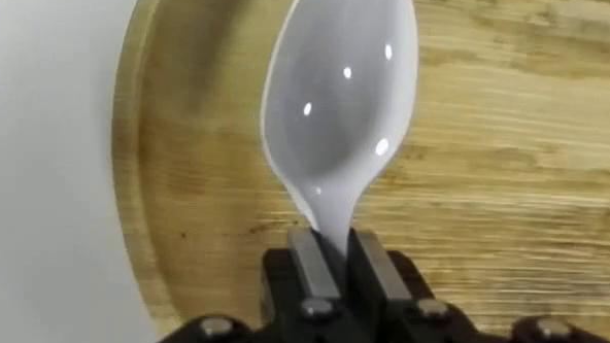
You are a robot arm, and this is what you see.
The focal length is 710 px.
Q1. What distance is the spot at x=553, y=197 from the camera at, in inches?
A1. 9.7 inches

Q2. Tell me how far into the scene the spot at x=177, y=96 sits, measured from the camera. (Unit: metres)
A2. 0.235 metres

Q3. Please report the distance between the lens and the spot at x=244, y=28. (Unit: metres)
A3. 0.251 metres

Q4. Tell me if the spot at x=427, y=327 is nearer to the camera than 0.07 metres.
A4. no

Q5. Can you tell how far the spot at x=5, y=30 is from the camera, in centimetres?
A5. 25.0 centimetres

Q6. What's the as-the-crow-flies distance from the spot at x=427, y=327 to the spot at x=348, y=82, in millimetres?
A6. 68 millimetres

